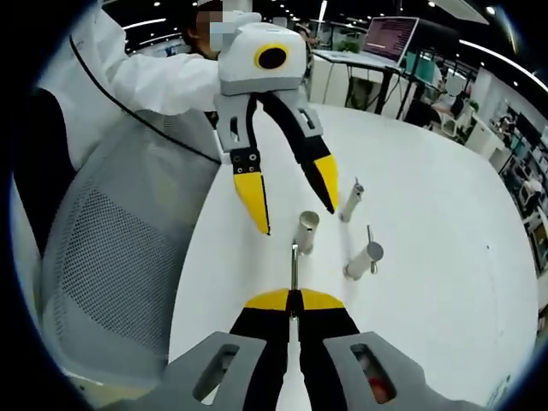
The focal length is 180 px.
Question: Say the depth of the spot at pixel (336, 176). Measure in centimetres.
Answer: 15.1 centimetres

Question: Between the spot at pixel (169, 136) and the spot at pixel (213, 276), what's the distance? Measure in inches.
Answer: 8.9 inches

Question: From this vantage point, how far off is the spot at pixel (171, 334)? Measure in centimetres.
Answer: 14.7 centimetres

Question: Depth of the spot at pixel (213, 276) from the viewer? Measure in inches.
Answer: 7.8 inches

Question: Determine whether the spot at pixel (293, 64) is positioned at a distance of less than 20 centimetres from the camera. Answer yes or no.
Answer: yes

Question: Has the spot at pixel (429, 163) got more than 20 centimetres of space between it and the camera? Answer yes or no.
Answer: yes

